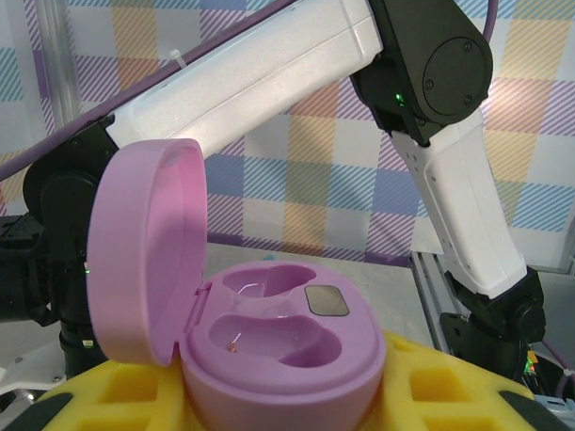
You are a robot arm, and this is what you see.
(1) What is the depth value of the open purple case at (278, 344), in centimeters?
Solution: The scene depth at the open purple case at (278, 344) is 7.0 centimetres.
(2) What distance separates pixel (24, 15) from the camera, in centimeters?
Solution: Pixel (24, 15) sits 65.9 centimetres from the camera.
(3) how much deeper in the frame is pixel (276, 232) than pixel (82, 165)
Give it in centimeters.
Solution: Seen from the camera, pixel (276, 232) lies further off than pixel (82, 165) by about 58.3 centimetres.
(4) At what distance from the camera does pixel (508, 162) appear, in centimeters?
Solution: The depth of pixel (508, 162) is 66.8 centimetres.
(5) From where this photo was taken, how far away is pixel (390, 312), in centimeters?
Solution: The range from the camera to pixel (390, 312) is 55.6 centimetres.
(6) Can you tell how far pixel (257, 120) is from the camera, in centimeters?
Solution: Relative to the camera, pixel (257, 120) sits at a depth of 24.0 centimetres.
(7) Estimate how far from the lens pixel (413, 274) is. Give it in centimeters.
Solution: The z-distance from the camera to pixel (413, 274) is 68.2 centimetres.
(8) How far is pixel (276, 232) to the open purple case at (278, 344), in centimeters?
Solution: The distance separating pixel (276, 232) and the open purple case at (278, 344) is roughly 72.4 centimetres.
